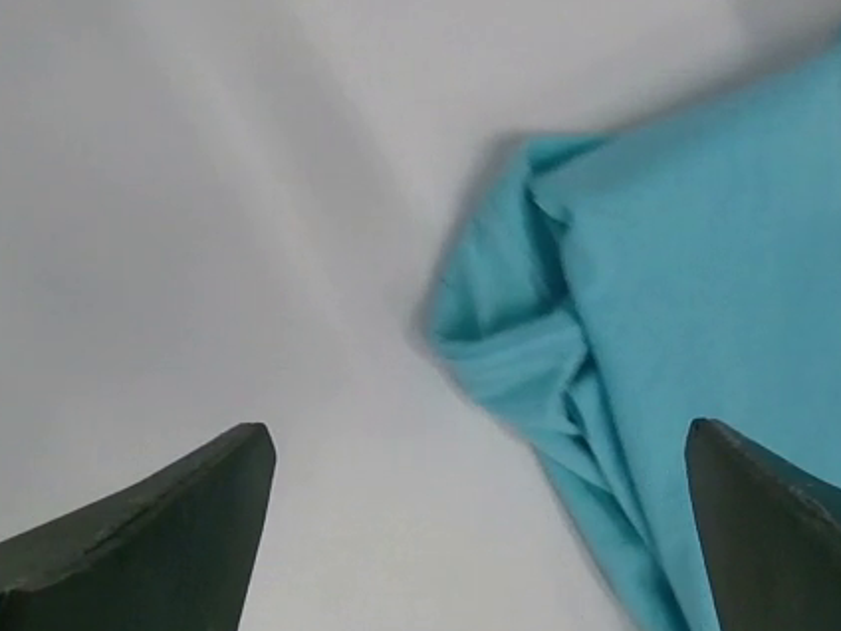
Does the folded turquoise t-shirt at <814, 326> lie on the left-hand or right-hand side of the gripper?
For the folded turquoise t-shirt at <814, 326>, it's right.
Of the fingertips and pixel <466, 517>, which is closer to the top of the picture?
The fingertips are closer to the top edge than pixel <466, 517>.
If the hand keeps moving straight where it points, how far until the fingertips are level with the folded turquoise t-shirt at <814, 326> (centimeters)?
That'd be 9.2 centimeters.
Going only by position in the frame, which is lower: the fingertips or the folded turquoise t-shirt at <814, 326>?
The fingertips are lower in the frame.
